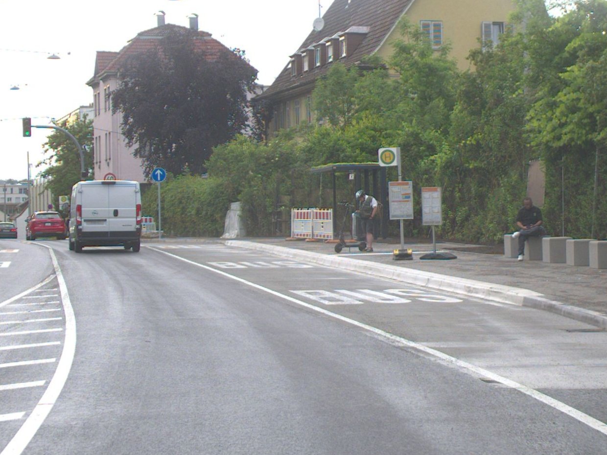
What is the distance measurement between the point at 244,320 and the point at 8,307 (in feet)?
15.4

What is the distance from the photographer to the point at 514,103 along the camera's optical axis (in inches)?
1780

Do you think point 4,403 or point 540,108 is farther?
point 540,108

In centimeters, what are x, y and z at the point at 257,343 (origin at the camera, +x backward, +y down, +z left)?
(-1796, 123, 49)

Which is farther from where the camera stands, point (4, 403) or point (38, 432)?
point (4, 403)

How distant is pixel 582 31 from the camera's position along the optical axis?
3930 centimetres

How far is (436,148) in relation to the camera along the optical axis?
56969 millimetres

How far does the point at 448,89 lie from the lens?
190 ft

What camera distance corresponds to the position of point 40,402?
12.4m

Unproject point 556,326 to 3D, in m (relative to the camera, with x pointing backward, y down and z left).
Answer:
(-20.30, 1.20, -3.07)

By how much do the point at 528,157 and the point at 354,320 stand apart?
23.7m

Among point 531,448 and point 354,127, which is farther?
point 354,127

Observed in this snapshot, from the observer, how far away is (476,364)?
50.5 feet

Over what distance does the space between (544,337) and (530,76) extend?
2776 centimetres

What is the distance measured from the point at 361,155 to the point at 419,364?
46.9 metres

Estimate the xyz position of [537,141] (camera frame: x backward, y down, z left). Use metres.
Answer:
(-42.83, -2.20, -5.99)

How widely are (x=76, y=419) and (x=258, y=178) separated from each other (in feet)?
189

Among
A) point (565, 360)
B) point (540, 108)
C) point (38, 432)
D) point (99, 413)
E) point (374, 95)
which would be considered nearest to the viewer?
point (38, 432)

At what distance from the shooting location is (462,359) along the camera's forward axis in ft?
52.3

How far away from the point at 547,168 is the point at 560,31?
473 cm

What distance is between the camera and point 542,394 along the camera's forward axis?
42.5ft

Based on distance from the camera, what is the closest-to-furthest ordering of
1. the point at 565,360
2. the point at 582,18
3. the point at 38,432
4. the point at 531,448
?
the point at 531,448, the point at 38,432, the point at 565,360, the point at 582,18

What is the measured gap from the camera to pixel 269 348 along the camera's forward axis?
56.9 feet
